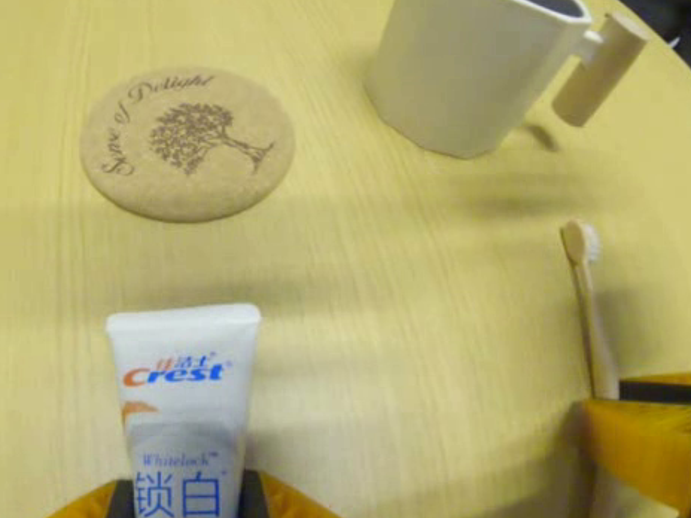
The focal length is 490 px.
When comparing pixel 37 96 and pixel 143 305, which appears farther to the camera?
pixel 37 96

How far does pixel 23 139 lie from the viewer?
164 millimetres

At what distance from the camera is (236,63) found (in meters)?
0.22

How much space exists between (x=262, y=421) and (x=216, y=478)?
4.1 centimetres

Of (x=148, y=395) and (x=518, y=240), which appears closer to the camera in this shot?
(x=148, y=395)

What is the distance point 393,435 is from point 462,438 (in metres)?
0.03

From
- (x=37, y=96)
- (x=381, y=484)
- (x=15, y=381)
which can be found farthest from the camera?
(x=37, y=96)

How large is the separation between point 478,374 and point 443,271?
0.158ft

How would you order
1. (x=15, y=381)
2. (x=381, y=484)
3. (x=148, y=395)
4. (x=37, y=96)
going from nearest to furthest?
1. (x=148, y=395)
2. (x=15, y=381)
3. (x=381, y=484)
4. (x=37, y=96)

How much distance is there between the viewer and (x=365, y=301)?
0.17 m

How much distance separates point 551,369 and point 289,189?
142mm

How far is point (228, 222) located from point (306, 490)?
0.11 metres

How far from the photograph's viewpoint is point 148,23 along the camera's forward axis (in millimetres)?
219

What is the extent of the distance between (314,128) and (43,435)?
0.589ft

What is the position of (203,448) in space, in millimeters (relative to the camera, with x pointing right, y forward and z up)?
(-32, 103, -53)

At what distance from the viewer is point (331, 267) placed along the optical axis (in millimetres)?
177

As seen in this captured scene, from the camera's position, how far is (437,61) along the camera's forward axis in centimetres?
18.2

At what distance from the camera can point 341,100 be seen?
0.22 meters

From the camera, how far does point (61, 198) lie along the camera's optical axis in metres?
0.16

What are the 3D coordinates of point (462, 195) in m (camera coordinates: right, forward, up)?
(0.056, 0.215, 0.033)

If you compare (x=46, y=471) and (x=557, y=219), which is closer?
(x=46, y=471)

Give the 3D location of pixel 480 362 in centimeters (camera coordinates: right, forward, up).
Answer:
(5.5, 17.9, -4.4)

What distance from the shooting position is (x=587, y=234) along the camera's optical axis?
218mm
